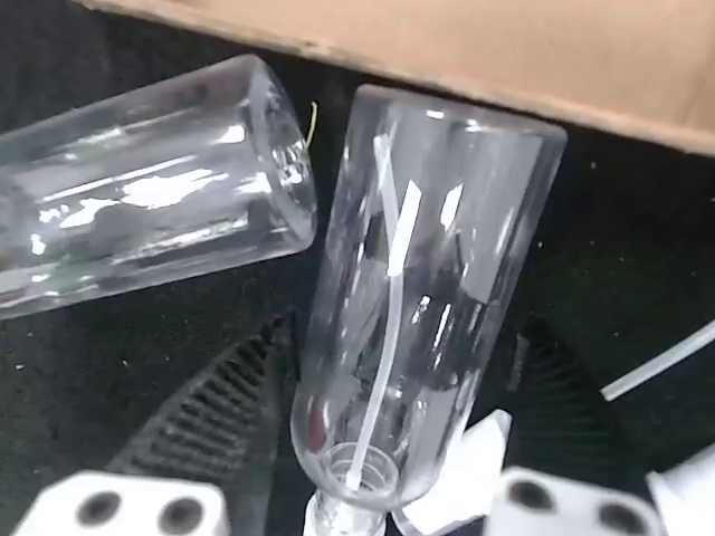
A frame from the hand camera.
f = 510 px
How far would I have to move to get from point (483, 35) to point (421, 195) in a straight line?
A) 2.0 centimeters B) 3.1 centimeters C) 5.0 centimeters D) 1.2 centimeters
Answer: C
How far would I have to move to get from point (256, 66) to point (137, 170) in a straight line?
A) 6.2 centimeters B) 1.5 centimeters C) 0.8 centimeters D) 3.1 centimeters
Answer: D
How far would I have to move to get from point (664, 264) to point (330, 352) in a straight line?
A) 14.7 centimeters B) 8.7 centimeters
Answer: B
what's the gap in depth from point (256, 66) to point (664, 264)
A) 5.5 centimeters B) 3.9 centimeters C) 7.8 centimeters D) 2.7 centimeters
Answer: D
Can you tell how far point (483, 35) is from the camera?
A) 5.7 centimeters B) 11.5 centimeters C) 2.8 centimeters D) 1.4 centimeters
Answer: B
What depth does the camera see point (479, 437) at?
A) 35.3 centimeters B) 13.5 centimeters C) 8.4 centimeters D) 21.8 centimeters
Answer: B
What depth would a depth sensor at the camera report for point (421, 195)?
A) 8.9 centimeters B) 5.0 centimeters C) 15.8 centimeters D) 28.1 centimeters
Answer: A
